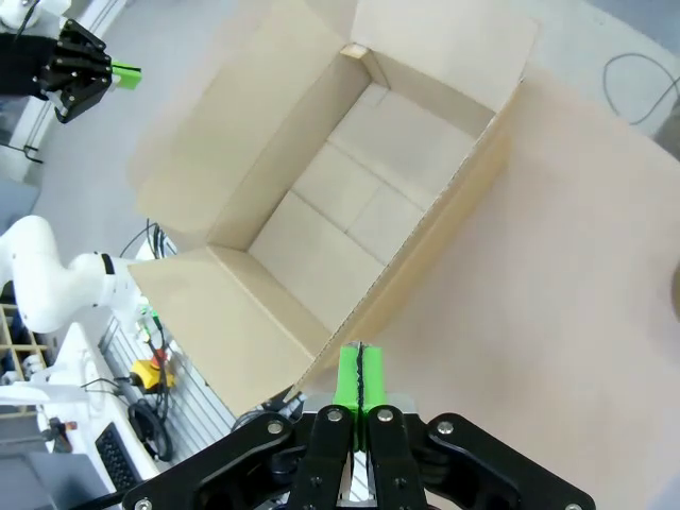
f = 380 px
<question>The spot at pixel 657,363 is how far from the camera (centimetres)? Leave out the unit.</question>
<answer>37.1</answer>
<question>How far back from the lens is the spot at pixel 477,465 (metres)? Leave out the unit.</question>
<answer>0.084</answer>
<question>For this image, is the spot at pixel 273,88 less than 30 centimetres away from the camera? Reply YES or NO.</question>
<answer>NO</answer>
